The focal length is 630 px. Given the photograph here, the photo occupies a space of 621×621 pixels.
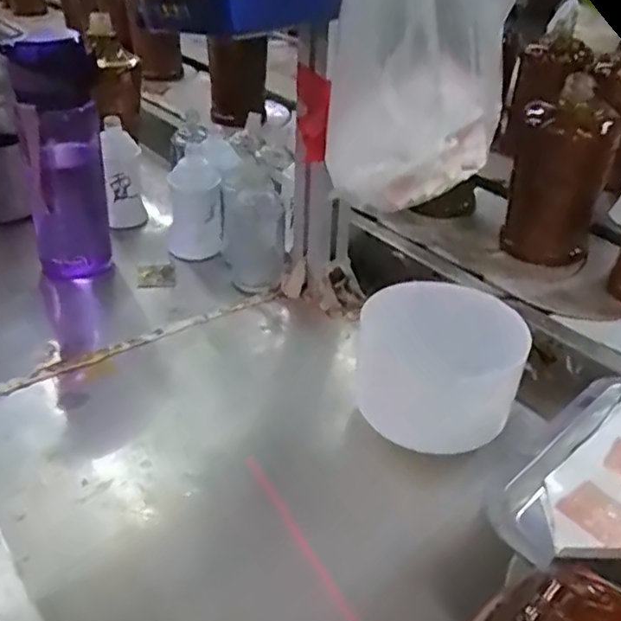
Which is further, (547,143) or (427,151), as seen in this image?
(547,143)

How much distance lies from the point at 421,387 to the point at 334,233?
0.678 ft

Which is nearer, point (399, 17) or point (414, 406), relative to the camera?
point (399, 17)

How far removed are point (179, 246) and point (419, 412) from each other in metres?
0.353

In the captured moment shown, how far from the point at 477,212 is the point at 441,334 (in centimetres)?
33.2

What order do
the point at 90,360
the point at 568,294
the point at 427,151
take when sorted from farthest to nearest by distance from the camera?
the point at 568,294
the point at 90,360
the point at 427,151

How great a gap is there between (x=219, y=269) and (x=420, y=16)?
34.5 cm

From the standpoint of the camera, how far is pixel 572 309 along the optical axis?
1.947ft

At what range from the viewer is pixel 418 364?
0.464 metres

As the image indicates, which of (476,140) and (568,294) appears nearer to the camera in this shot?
(476,140)

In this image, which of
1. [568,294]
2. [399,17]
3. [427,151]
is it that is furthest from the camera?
[568,294]

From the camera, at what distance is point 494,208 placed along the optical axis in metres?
0.773

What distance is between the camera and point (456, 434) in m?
0.449

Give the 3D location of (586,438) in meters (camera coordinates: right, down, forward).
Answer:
(0.181, 0.084, 0.416)

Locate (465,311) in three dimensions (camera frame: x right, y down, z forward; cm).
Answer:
(11.4, 0.1, 46.5)

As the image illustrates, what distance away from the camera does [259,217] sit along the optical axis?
0.613m

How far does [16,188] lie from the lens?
2.240 feet

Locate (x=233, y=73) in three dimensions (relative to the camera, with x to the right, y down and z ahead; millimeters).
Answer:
(-114, -349, 932)

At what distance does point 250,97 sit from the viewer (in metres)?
0.979

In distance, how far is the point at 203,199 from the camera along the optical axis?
0.652m

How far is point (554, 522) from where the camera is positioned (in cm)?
35.8

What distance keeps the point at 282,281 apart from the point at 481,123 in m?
0.257
